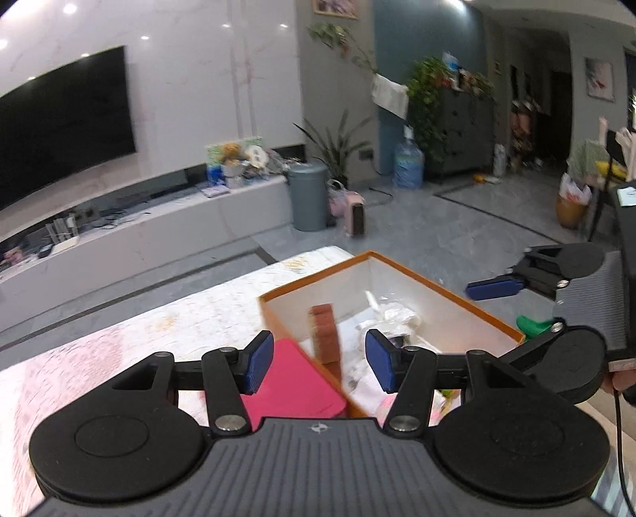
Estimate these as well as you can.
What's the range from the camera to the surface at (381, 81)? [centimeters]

Relative to the camera, the surface at (381, 81) sits at a depth of 205.2 centimeters.

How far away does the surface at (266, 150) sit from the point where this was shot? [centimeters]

The surface at (266, 150) sits 189.4 centimeters from the camera.

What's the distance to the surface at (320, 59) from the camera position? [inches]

The distance between the lens and the surface at (320, 59) is 70.7 inches.

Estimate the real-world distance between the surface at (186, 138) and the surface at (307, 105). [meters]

The segment joining the surface at (186, 138) and the surface at (307, 105) has a length of 0.892 meters.

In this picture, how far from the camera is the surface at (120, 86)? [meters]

The camera sees the surface at (120, 86) at a depth of 1.125 meters.

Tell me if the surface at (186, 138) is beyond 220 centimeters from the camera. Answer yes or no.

No.

